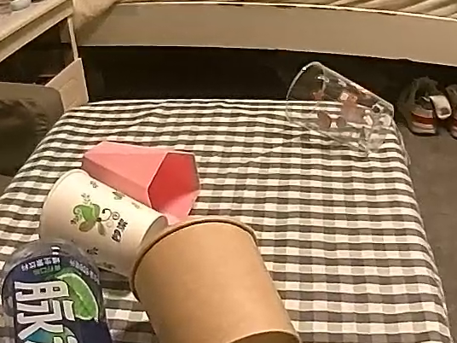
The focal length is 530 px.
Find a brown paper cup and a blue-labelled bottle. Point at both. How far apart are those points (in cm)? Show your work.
Brown paper cup: pixel (205, 293), depth ≈ 29.0 cm
Blue-labelled bottle: pixel (59, 339), depth ≈ 27.4 cm
Offset across the image ≈ 8.5 cm
Depth offset = 29.0 - 27.4 = 1.6 cm
Distance = √(offset across the image² + depth offset²) = √(8.5² + 1.6²) = 8.6 cm
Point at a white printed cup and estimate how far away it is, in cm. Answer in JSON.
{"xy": [106, 223], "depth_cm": 37.1}
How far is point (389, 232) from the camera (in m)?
0.429
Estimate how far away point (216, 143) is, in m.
0.552
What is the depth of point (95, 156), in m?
0.453
